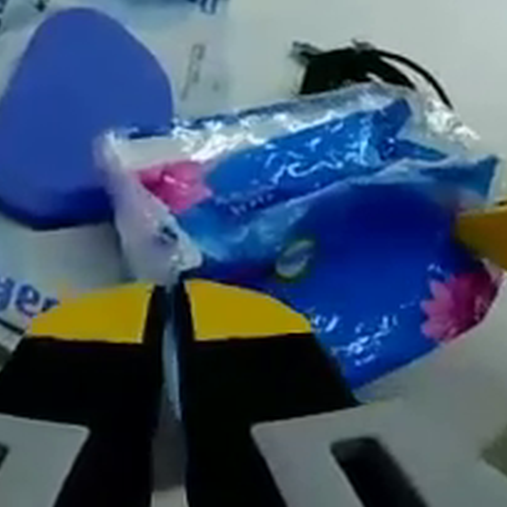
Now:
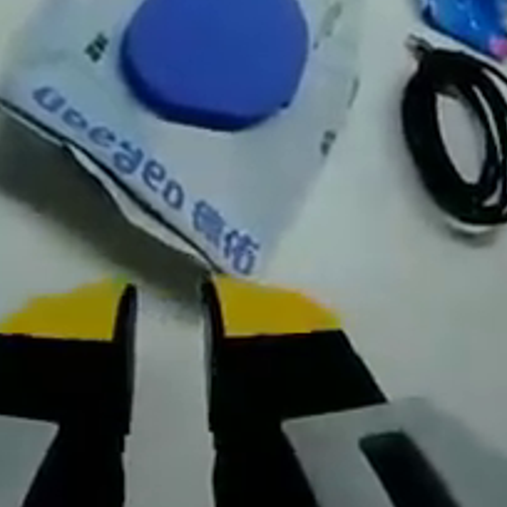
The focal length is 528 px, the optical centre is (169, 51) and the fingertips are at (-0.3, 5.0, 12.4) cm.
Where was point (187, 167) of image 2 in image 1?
[63, 276]
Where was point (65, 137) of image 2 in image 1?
out of view
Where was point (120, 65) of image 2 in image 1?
out of view
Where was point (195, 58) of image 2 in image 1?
[55, 155]
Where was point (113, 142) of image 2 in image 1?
out of view
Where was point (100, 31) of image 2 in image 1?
out of view
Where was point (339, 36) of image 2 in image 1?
[207, 77]
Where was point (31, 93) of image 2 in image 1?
out of view
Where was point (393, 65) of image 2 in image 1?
[277, 82]
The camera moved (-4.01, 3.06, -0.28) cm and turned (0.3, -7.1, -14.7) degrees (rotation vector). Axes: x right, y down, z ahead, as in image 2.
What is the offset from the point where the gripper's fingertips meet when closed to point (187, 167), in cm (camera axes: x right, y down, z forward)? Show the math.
Match in image 1: (63, 276)
Lens distortion: too large to triangulate
Depth by eye ≈ 17.5 cm
Right of the camera = (x - centre x) × depth / focal length = (187 - 169) × 17.5 / 528 = 0.6 cm
Down from the camera = (y - centre y) × depth / focal length = (167 - 51) × 17.5 / 528 = 3.8 cm
From the fingertips = (right, down, depth) - fingertips = (0.6, 3.8, 17.5) - (-0.3, 5.0, 12.4) = (0.9, -1.2, 5.1) cm
Between the fingers? no
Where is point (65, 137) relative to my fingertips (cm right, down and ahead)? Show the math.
Match in image 1: out of view, so can't triangulate
Depth by eye ≈ 14.5 cm
Right of the camera = (x - centre x) × depth / focal length = (65 - 169) × 14.5 / 528 = -2.9 cm
Down from the camera = (y - centre y) × depth / focal length = (137 - 51) × 14.5 / 528 = 2.4 cm
From the fingertips = (right, down, depth) - fingertips = (-2.9, 2.4, 14.5) - (-0.3, 5.0, 12.4) = (-2.6, -2.6, 2.1) cm
Between the fingers? no
